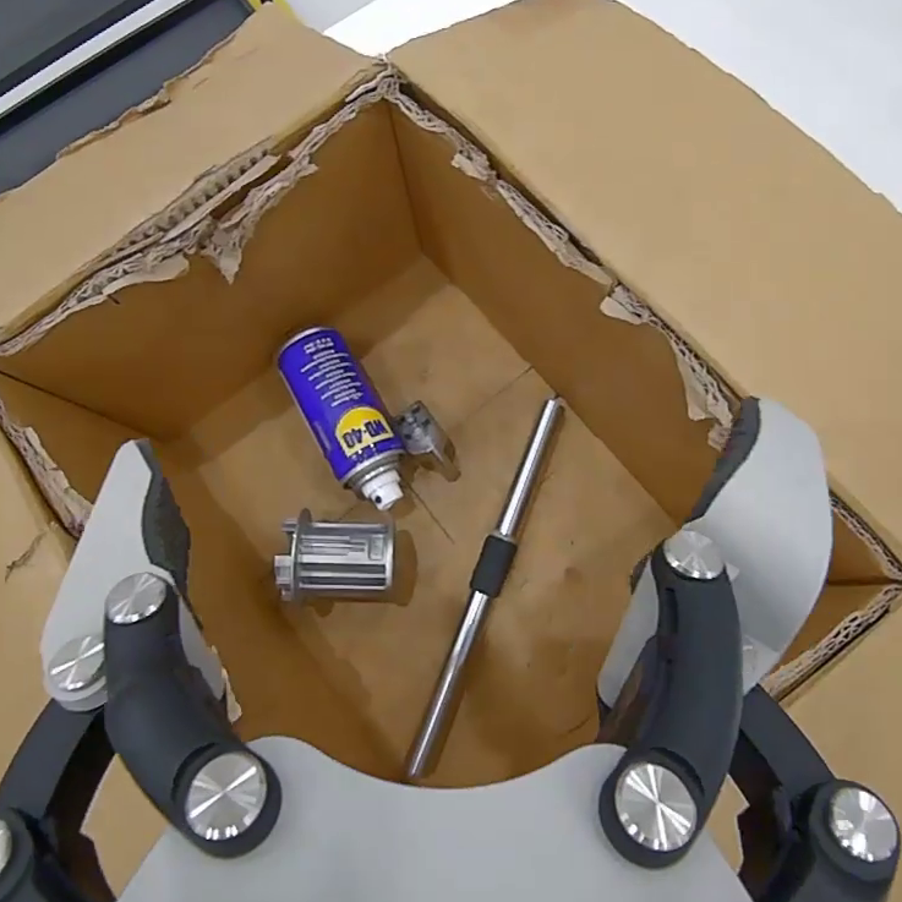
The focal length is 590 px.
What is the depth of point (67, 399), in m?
0.319
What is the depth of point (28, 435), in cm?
26.4
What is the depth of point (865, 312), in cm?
22.0
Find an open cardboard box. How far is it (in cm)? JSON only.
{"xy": [777, 176], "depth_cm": 23.9}
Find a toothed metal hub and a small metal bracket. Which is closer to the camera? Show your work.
Toothed metal hub: at (339, 561), depth ≈ 32.2 cm
Small metal bracket: at (425, 437), depth ≈ 36.3 cm
Depths: 32.2 < 36.3
Closer: toothed metal hub
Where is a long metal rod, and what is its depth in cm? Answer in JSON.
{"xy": [496, 556], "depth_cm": 33.9}
